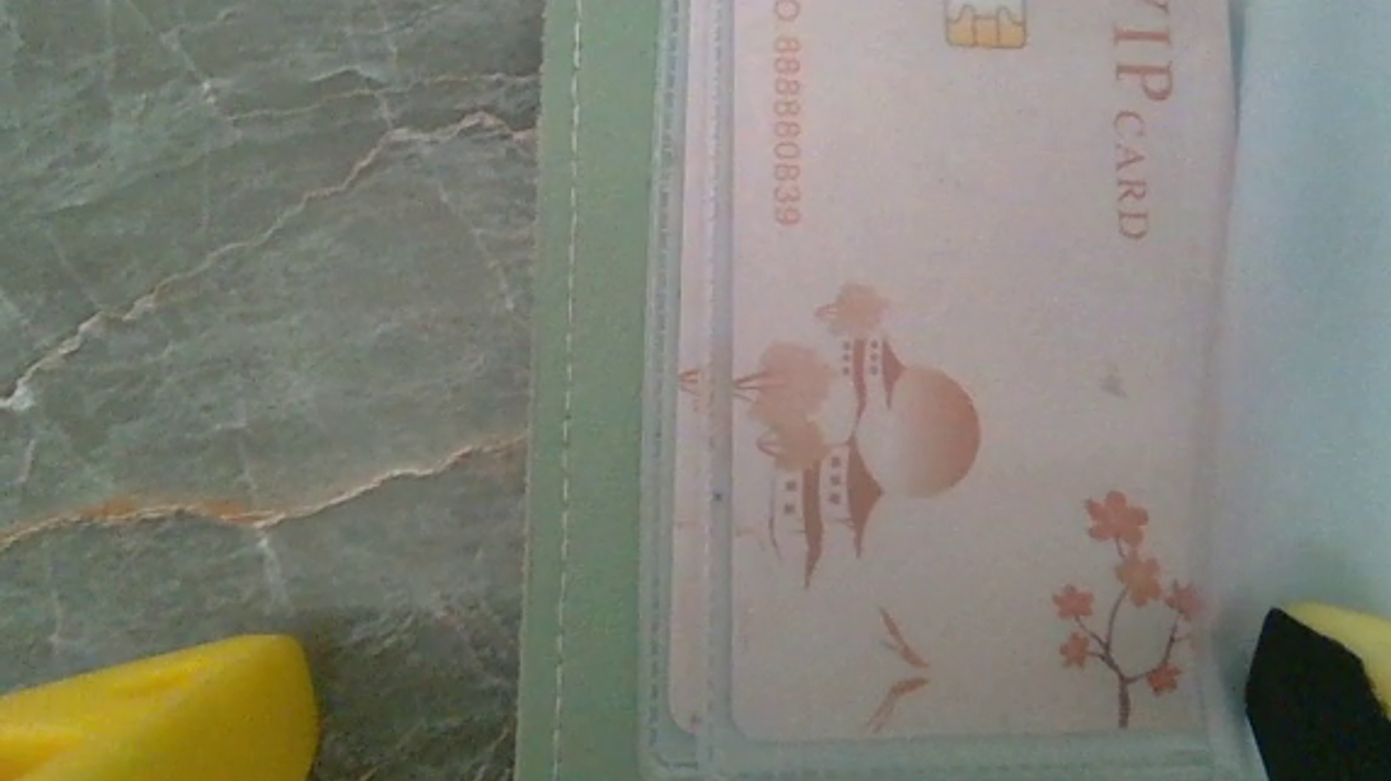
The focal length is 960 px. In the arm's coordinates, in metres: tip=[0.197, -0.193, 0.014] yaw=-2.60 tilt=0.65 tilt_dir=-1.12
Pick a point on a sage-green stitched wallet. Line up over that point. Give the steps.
Sage-green stitched wallet: at (774, 755)
Where the gripper would land: (778, 660)
Gap right in the image: about 0.000 m
Gap up in the image: about -0.009 m
Image right, in the arm's axes = (cos(yaw), sin(yaw)) = (cos(-2.60), sin(-2.60)) = (-0.857, -0.516)
Image up, in the arm's axes = (-sin(yaw), cos(yaw)) = (0.516, -0.857)
Move = gap right * image right + gap up * image up = 0.000 * (-0.857, -0.516) + (-0.009) * (0.516, -0.857) = (-0.005, 0.008) m
New position = tip + move = (0.197, -0.193) + (-0.005, 0.008) = (0.192, -0.185) m
Length of the move = sqrt((-0.005)^2 + 0.008^2) = 0.009 m
Lined up before the move (within 0.02 m)? 0.009 < 0.02, so yes
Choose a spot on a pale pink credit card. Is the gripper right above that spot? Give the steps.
Pale pink credit card: at (981, 86)
Where the gripper would land: (778, 660)
Gap right in the image: about 0.022 m
Gap up in the image: about 0.058 m
Image right, in the arm's axes = (cos(yaw), sin(yaw)) = (cos(-2.60), sin(-2.60)) = (-0.857, -0.516)
Image up, in the arm's axes = (-sin(yaw), cos(yaw)) = (0.516, -0.857)
Move = gap right * image right + gap up * image up = 0.022 * (-0.857, -0.516) + 0.058 * (0.516, -0.857) = (0.011, -0.061) m
New position = tip + move = (0.197, -0.193) + (0.011, -0.061) = (0.208, -0.254) m
Length of the move = sqrt(0.011^2 + (-0.061)^2) = 0.062 m
Lined up (within 0.02 m)? 0.062 >= 0.02, so no
